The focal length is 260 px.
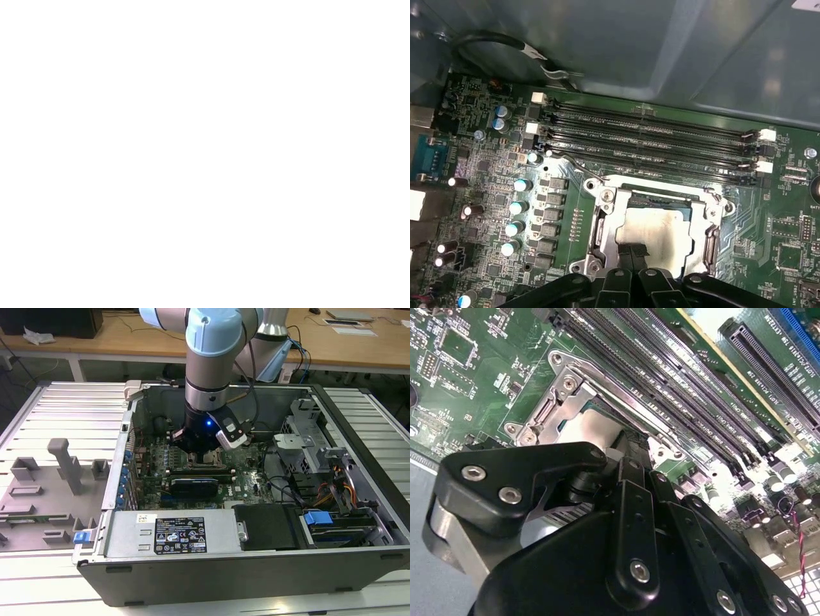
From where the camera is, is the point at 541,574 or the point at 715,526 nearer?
the point at 541,574

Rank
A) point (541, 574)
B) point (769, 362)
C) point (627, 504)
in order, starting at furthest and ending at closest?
point (769, 362) > point (627, 504) > point (541, 574)

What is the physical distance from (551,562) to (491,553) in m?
0.017

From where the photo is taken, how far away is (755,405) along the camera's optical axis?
0.124m

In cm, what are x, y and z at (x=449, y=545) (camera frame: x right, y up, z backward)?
(-4.8, -2.5, -7.3)

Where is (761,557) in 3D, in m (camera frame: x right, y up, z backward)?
(0.109, -0.071, -0.186)

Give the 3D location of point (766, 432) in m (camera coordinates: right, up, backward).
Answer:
(0.092, 0.017, -0.152)

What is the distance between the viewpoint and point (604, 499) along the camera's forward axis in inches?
4.00

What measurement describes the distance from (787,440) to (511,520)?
13.9 cm

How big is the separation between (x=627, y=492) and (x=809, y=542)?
171mm

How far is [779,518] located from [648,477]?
0.443ft

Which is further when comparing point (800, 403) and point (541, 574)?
point (800, 403)

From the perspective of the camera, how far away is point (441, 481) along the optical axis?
0.067 metres

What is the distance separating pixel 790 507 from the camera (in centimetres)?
17.0

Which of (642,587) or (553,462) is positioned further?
(553,462)

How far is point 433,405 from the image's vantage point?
15.7cm

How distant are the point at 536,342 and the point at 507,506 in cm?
10.0

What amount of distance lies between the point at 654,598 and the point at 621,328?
0.117 meters

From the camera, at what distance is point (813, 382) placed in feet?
0.449

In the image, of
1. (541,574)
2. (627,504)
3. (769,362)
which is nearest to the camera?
(541,574)

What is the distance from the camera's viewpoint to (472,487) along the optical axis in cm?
6.7

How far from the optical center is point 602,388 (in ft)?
0.468

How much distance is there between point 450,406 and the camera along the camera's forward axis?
15.7cm
